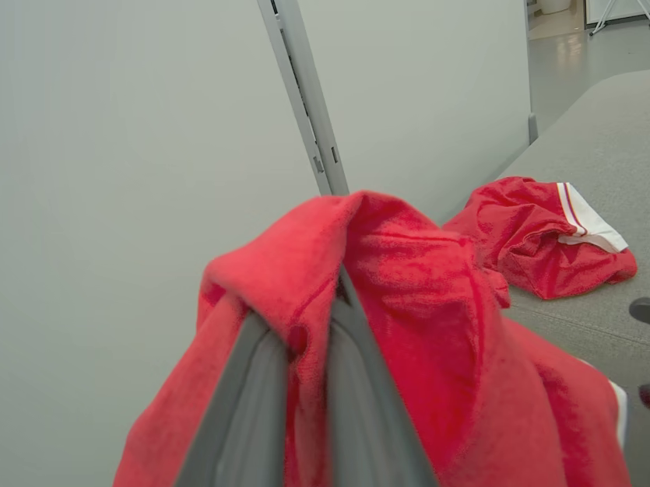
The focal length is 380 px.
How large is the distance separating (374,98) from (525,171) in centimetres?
34.5

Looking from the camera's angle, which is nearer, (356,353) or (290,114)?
(356,353)

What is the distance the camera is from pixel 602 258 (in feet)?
1.59

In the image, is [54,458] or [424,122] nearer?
[54,458]

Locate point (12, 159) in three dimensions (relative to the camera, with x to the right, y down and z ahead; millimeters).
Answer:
(-382, -103, 426)

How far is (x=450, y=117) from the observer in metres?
1.06

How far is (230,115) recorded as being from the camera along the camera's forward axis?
2.041 feet

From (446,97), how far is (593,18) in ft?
11.93

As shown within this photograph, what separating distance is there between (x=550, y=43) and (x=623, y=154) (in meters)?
3.65

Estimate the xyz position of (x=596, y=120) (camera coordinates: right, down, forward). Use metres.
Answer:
(0.589, -0.267, 0.847)

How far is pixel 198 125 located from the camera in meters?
0.59

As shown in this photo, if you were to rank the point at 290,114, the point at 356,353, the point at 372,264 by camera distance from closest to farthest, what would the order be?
the point at 356,353 → the point at 372,264 → the point at 290,114

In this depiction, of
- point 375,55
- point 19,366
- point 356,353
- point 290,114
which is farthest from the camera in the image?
point 375,55

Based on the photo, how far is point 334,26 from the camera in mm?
735

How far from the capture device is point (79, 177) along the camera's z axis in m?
0.48

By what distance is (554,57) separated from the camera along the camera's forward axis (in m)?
3.17

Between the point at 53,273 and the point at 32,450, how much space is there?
25.9 cm

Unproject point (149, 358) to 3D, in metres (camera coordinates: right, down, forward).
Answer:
(-0.283, 0.186, 0.601)

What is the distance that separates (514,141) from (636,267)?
1.00 meters

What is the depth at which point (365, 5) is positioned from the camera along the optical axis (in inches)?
30.52

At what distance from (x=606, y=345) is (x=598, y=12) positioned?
13.989 ft

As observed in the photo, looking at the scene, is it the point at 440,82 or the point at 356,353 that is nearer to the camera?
the point at 356,353

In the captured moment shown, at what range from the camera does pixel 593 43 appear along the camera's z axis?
3.23 m
